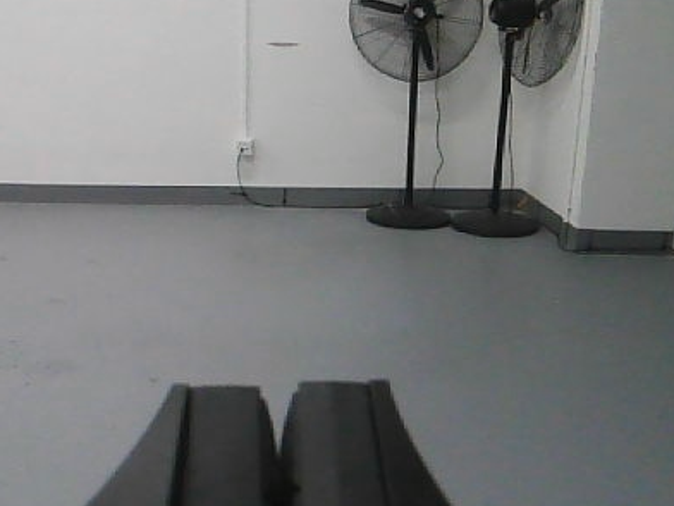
What is the distance between the point at <532, 116> and the point at <55, 412>, measured point to point, in feet? Tell me briefly.
roughly 8.9 feet
Does this frame include the white wall? Reply YES or NO.
YES
What distance separates the point at <59, 474> from the camera, in feet? Tell me briefly.
Depth: 5.9 feet.
